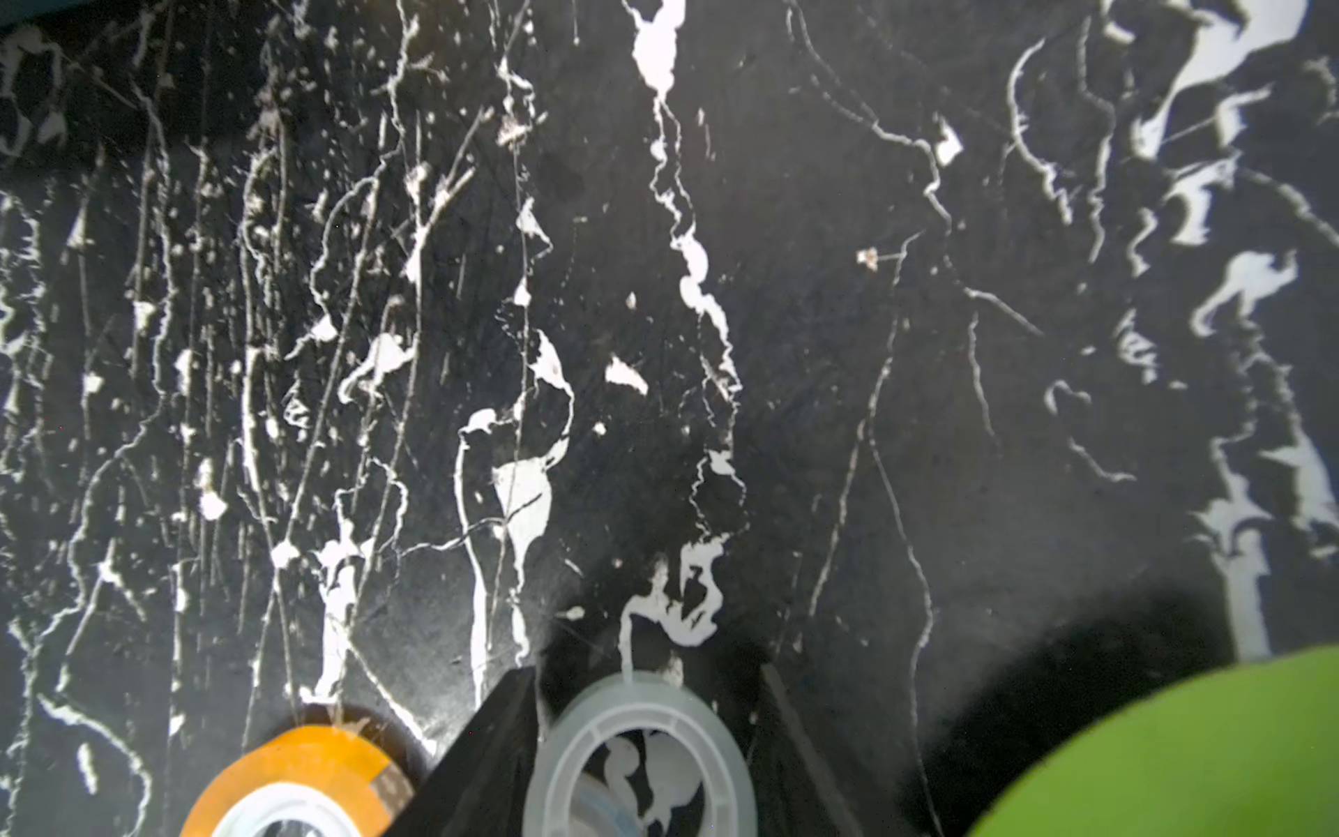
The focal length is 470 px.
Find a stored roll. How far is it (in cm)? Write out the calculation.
Location: (318, 777)
Edges: (213, 781), (407, 781)
Size in pixels = 407 - 213 = 194 px
True size: about 4.1 cm
Distance from the camera = focal length * true size / size in pixels = 470 * 4.1 / 194 = 9.9 cm
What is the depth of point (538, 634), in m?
0.10
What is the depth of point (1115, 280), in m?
0.10
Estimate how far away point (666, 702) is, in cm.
9.8
